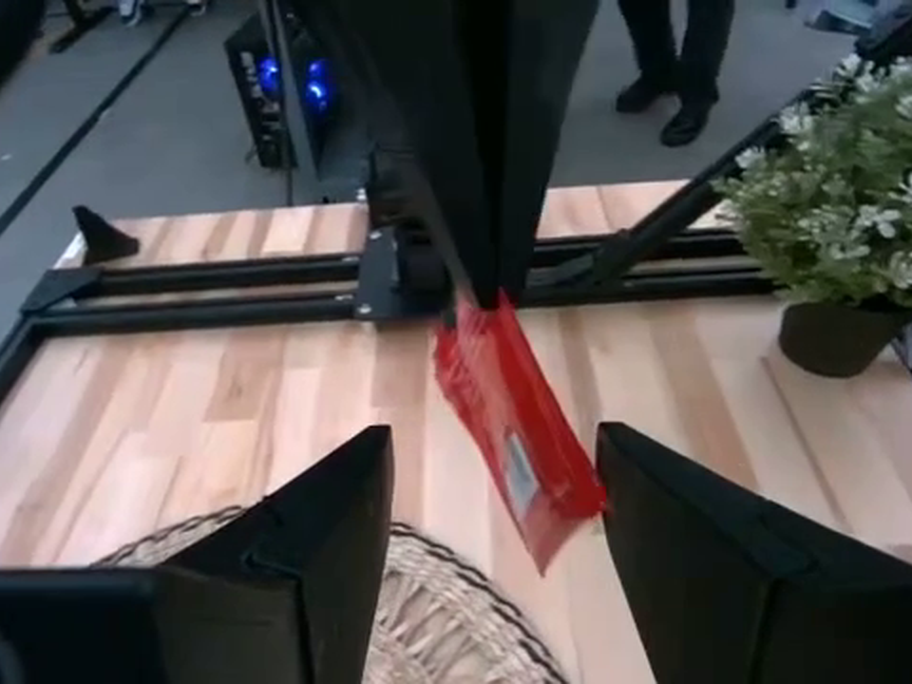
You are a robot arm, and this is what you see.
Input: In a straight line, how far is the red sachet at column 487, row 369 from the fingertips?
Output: 1 in.
